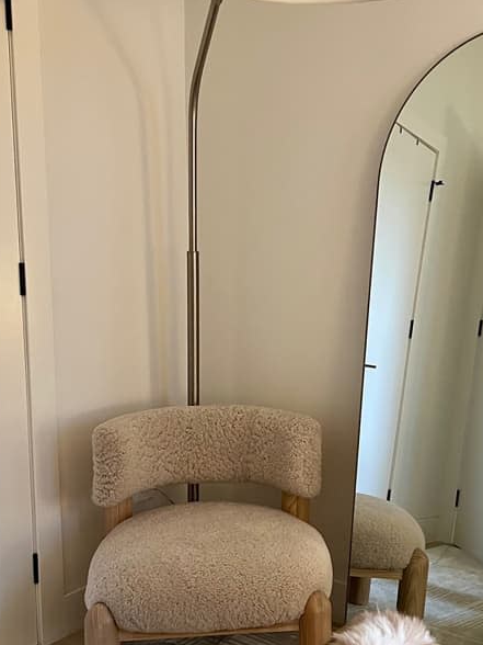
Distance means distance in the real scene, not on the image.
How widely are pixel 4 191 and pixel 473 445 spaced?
152 cm

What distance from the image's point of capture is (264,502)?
113 inches

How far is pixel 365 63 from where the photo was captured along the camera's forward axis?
250 centimetres

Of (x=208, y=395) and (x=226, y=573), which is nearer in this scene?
(x=226, y=573)

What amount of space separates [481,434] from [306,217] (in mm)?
902

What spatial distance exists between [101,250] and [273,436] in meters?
0.82

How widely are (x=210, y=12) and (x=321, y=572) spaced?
157 cm

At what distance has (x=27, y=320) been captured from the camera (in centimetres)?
248

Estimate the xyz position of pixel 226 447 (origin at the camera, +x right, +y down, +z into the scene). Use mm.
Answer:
(-46, 387, 2547)

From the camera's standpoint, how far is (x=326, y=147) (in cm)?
261

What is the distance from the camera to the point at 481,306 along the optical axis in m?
2.27

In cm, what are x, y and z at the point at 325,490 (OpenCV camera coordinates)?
(28, 57, 272)

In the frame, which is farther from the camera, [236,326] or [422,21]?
[236,326]

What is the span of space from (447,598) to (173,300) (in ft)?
4.50

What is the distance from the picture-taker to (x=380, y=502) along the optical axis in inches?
97.8

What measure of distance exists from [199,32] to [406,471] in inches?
63.8

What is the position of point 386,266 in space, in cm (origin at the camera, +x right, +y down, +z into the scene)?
(44, -17, 246)

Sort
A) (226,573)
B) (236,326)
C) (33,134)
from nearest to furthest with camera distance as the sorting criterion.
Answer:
(226,573) → (33,134) → (236,326)

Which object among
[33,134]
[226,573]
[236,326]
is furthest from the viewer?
[236,326]

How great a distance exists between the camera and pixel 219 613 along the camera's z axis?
2.06m

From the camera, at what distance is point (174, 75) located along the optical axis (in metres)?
2.88

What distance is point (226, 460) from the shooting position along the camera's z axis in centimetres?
255
